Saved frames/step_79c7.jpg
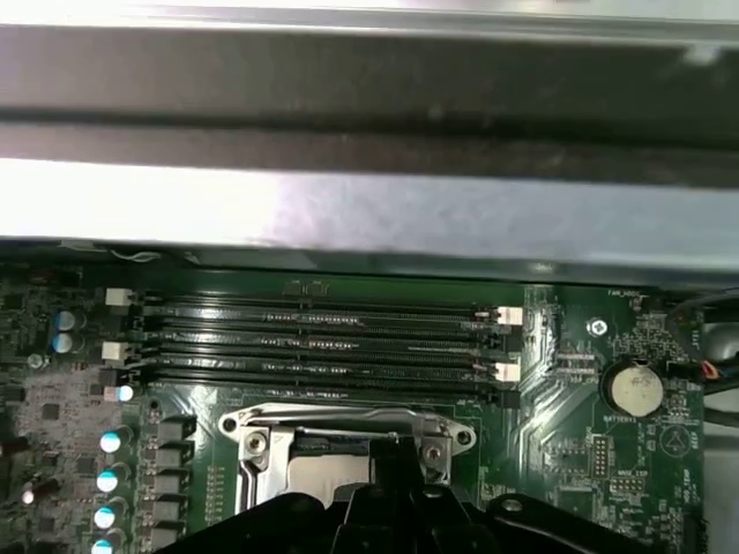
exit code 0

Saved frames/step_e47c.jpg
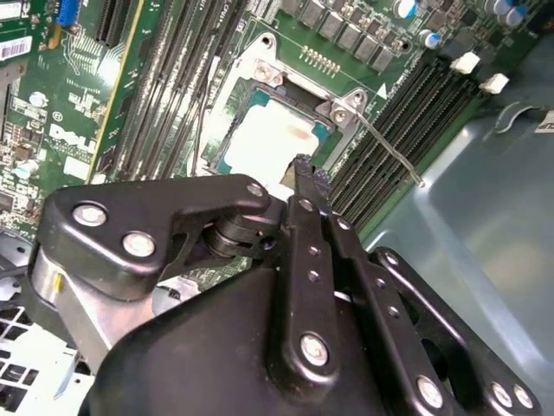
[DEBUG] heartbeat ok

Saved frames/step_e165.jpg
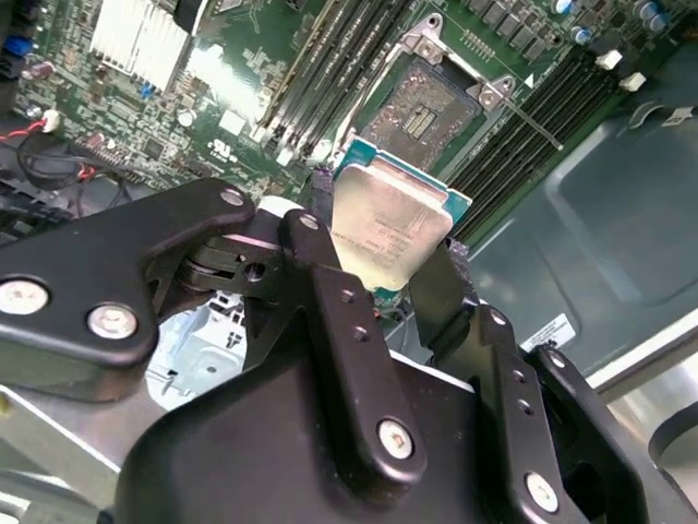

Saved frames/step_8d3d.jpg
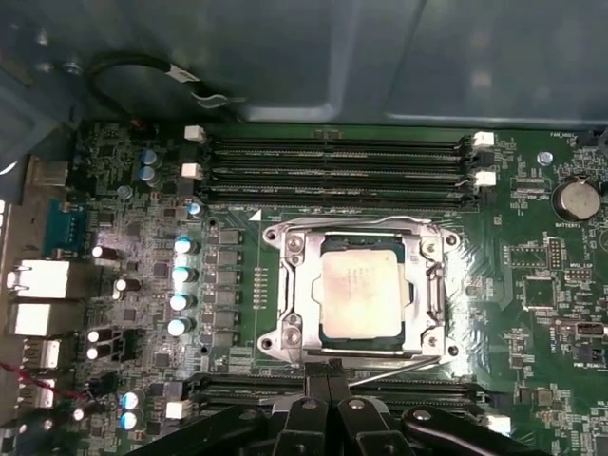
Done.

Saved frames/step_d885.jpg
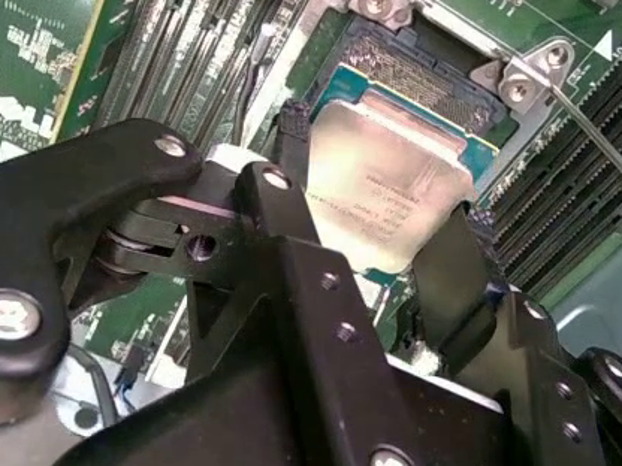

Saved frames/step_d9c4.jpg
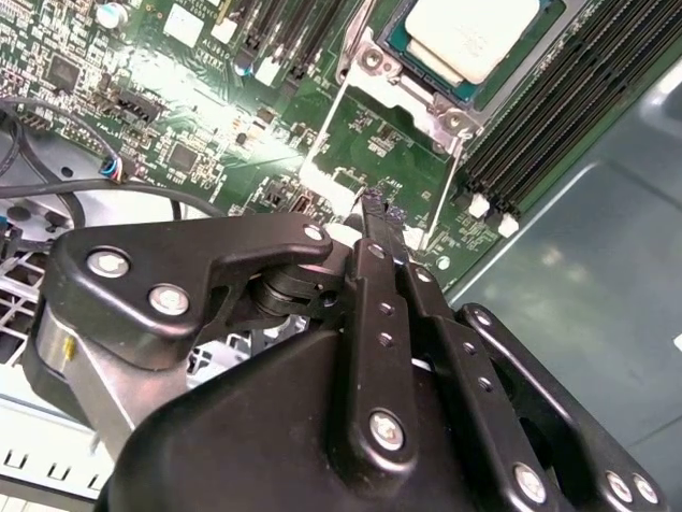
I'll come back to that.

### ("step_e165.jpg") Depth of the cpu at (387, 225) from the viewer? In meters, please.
0.147

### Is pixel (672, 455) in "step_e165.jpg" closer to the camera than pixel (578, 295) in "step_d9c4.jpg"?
No.

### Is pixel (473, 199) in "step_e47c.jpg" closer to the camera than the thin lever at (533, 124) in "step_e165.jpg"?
Yes.

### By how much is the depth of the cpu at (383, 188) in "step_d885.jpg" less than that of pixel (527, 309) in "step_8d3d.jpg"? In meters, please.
0.044

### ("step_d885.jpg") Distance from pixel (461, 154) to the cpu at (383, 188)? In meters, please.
0.021

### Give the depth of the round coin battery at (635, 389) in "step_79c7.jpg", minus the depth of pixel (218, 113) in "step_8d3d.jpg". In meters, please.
-0.027

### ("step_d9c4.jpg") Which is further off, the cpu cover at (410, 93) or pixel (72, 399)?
cpu cover at (410, 93)

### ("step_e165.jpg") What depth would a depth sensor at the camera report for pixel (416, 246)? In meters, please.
0.151

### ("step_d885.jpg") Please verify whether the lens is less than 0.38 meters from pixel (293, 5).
Yes.

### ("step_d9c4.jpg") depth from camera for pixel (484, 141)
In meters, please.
0.203

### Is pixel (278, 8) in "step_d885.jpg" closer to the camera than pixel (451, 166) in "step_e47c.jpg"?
Yes.

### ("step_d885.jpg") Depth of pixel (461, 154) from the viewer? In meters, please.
0.146

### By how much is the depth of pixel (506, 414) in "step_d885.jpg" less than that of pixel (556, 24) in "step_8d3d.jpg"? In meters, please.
0.037

